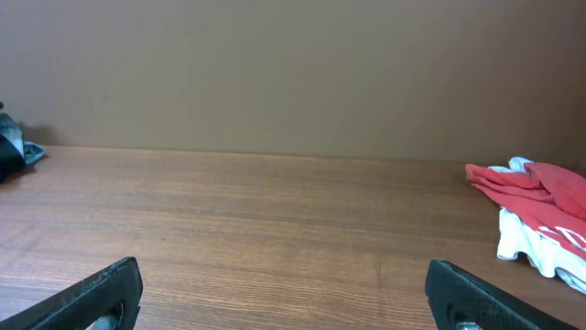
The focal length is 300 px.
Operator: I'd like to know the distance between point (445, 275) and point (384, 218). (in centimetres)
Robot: 35.9
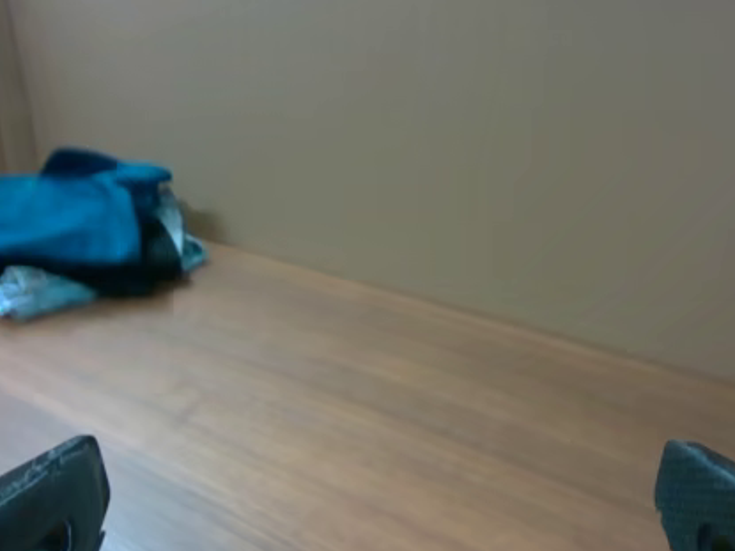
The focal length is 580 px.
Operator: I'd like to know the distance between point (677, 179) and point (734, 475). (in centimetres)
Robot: 53.4
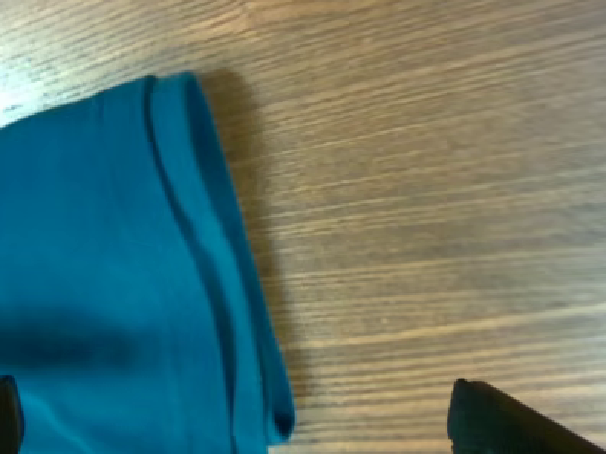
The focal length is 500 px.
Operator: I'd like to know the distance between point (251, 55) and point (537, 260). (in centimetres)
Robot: 12.6
